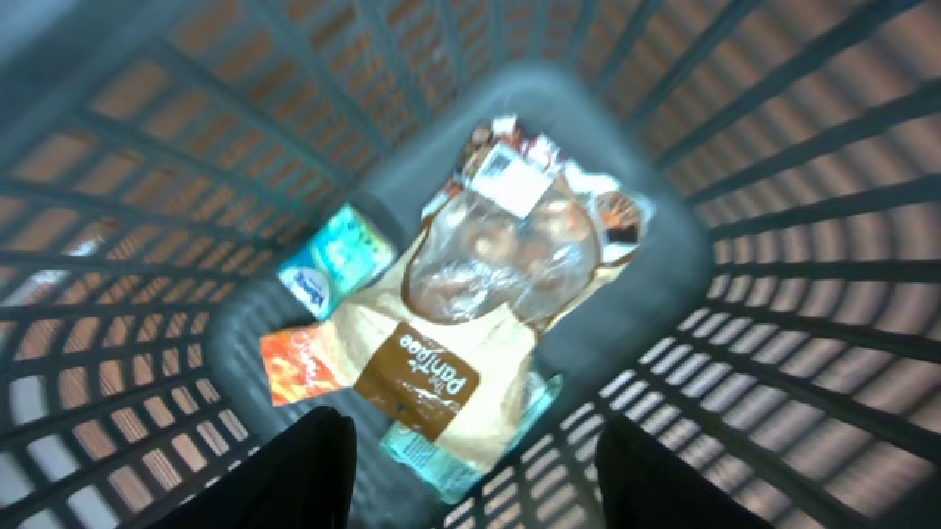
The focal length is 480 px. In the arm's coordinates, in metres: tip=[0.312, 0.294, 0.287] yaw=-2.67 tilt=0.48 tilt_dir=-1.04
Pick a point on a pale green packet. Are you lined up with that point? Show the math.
Pale green packet: pixel (433, 463)
Where the gripper would land: (481, 325)
Gap right in the picture ≈ -0.034 m
Gap up in the picture ≈ -0.102 m
Picture right, in the arm's axes = (cos(yaw), sin(yaw)) = (cos(-2.67), sin(-2.67)) = (-0.891, -0.454)
Picture up, in the arm's axes = (-sin(yaw), cos(yaw)) = (0.454, -0.891)
Move = gap right × picture right + gap up × picture up = -0.034 × (-0.891, -0.454) + (-0.102) × (0.454, -0.891) = (-0.016, 0.106) m
New position = tip + move = (0.312, 0.294) + (-0.016, 0.106) = (0.296, 0.400) m
Distance to move = √((-0.016)² + 0.106²) = 0.107 m
Lined up (within 0.02 m)? 0.107 ≥ 0.02, so no
